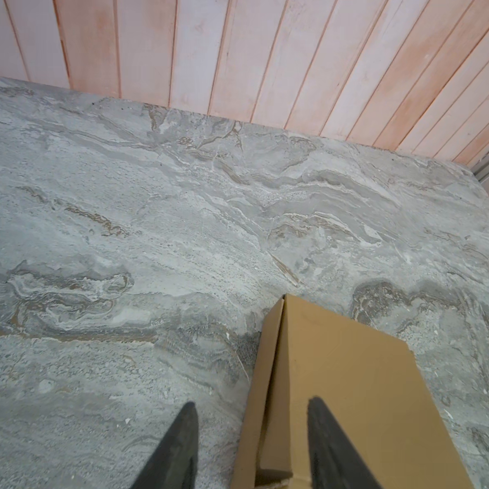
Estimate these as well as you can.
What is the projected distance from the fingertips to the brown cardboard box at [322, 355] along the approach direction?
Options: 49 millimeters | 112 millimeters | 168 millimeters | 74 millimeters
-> 112 millimeters
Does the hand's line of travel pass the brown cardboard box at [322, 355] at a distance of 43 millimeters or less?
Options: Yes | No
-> No
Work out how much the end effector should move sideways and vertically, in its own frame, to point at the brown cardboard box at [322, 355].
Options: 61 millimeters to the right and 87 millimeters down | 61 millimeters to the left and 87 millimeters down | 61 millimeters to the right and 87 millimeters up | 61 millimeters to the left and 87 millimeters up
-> 61 millimeters to the right and 87 millimeters down
